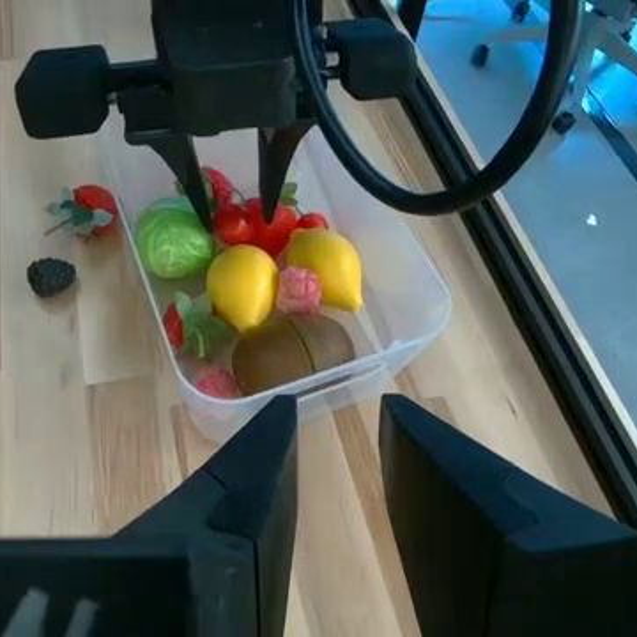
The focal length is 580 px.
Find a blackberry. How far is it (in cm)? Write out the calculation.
Position in the image: (53, 273)
Opposite edges: (28, 284), (75, 268)
Size in pixels = √((75 - 28)² + (284 - 268)²) = 50 px
Actual size ≈ 2.8 cm
Distance from the camera = focal length · actual size / size in pixels = 580 · 2.8 / 50 = 32.5 cm
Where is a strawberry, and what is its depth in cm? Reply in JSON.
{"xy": [84, 211], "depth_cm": 35.2}
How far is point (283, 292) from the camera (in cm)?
32.3
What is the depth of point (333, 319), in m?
0.328
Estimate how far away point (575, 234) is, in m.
1.609
